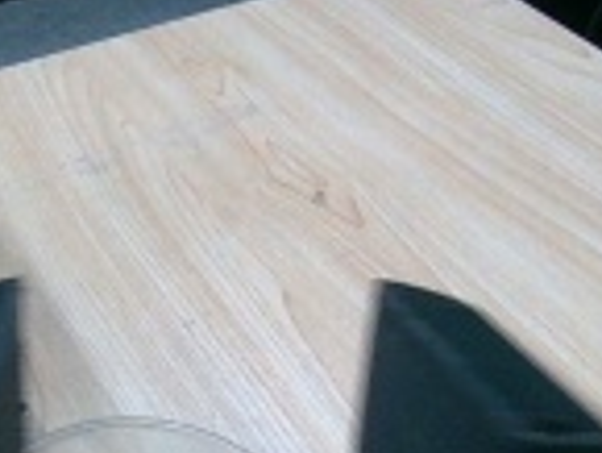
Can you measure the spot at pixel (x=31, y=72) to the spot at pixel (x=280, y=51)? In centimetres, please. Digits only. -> 12.2
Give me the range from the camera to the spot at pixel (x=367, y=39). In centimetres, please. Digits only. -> 47.6
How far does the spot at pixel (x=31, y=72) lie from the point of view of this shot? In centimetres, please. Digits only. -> 40.8
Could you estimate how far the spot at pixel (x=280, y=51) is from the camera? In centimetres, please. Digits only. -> 45.5
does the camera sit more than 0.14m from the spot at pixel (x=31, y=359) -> yep
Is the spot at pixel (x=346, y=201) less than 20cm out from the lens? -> nope
